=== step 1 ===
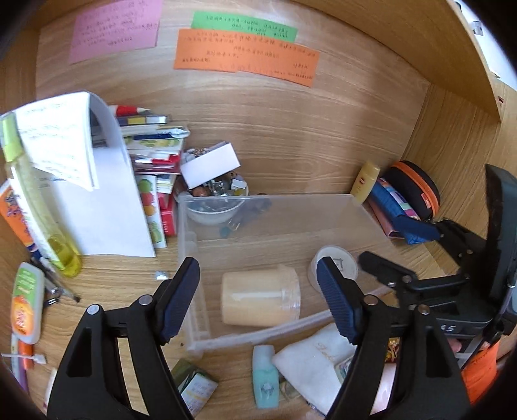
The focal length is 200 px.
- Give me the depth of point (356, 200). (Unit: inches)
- The camera depth at point (356, 200) is 11.1 inches.
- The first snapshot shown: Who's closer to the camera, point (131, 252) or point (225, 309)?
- Between point (131, 252) and point (225, 309), the one more in the foreground is point (225, 309).
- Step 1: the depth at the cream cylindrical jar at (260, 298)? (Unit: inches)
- The estimated depth of the cream cylindrical jar at (260, 298) from the camera is 6.0 inches.
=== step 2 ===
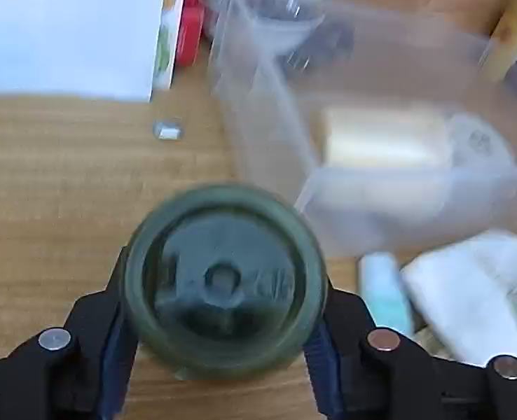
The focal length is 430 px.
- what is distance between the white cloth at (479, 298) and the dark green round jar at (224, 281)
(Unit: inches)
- A straight line from the white cloth at (479, 298) to the dark green round jar at (224, 281) would be 6.3 inches long.
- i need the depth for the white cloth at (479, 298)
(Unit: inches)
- The image puts the white cloth at (479, 298) at a depth of 7.5 inches.
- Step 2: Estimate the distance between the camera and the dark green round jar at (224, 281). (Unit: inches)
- The estimated depth of the dark green round jar at (224, 281) from the camera is 3.4 inches.
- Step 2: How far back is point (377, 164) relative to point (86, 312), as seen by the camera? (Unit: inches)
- Compared with point (86, 312), point (377, 164) is farther from the lens by 4.3 inches.
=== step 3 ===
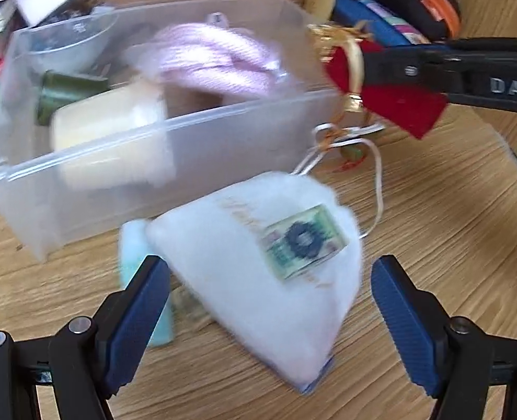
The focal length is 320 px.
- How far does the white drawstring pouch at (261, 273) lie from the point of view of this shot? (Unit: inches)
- The camera is separated from the white drawstring pouch at (261, 273) by 5.9 inches.
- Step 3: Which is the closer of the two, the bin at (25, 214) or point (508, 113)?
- Checking the bin at (25, 214) against point (508, 113), the one with less depth is the bin at (25, 214).
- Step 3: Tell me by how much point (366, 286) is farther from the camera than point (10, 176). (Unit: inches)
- The difference in camera distance, point (366, 286) minus point (10, 176), is 3.4 inches.
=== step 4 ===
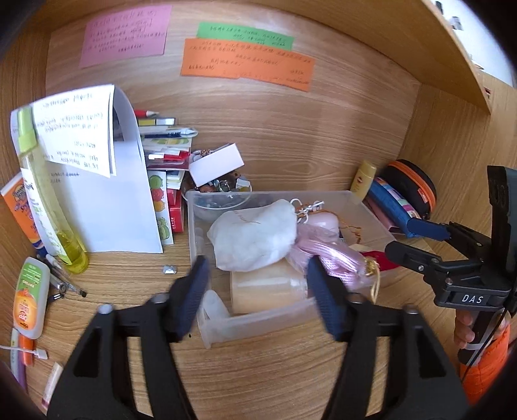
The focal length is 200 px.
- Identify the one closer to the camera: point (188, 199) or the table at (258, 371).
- In the comparison between point (188, 199) and the table at (258, 371), the closer to the camera is the table at (258, 371).
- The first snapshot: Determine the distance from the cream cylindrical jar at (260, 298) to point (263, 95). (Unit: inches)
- Measured in 3D, the distance from the cream cylindrical jar at (260, 298) to point (263, 95) is 9.4 inches.
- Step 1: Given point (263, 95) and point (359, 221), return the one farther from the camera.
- Of the pair point (263, 95) and point (359, 221), the one farther out is point (359, 221).
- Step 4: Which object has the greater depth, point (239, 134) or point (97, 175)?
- Of point (239, 134) and point (97, 175), the more distant from the viewpoint is point (239, 134).
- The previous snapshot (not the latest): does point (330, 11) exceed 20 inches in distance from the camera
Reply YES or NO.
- NO
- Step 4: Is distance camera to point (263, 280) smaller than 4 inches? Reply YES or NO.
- NO
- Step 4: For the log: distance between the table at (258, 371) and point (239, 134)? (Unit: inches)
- Straight-line distance, the table at (258, 371) to point (239, 134): 12.6 inches.
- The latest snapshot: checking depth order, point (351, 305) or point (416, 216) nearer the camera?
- When point (351, 305) and point (416, 216) are compared by distance to the camera, the closer is point (351, 305).
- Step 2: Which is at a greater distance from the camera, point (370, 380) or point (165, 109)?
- Of point (370, 380) and point (165, 109), the one farther from the camera is point (165, 109).
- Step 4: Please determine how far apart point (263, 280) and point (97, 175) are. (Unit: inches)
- The distance of point (263, 280) from point (97, 175) is about 7.8 inches.
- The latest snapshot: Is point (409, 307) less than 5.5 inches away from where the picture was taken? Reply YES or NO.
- YES
